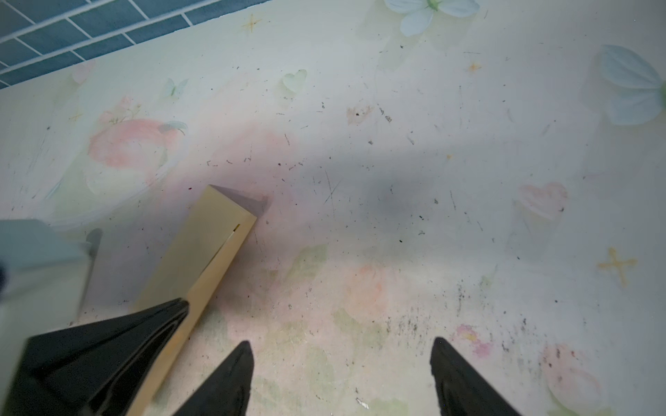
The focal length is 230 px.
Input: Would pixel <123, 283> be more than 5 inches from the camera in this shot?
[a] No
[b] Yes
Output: [b] Yes
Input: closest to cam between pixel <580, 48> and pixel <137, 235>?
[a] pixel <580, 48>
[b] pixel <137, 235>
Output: [a] pixel <580, 48>
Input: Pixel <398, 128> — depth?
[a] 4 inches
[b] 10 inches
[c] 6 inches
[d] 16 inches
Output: [b] 10 inches
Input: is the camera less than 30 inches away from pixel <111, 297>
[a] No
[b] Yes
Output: [b] Yes
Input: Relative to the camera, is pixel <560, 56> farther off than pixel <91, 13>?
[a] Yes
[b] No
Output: [b] No
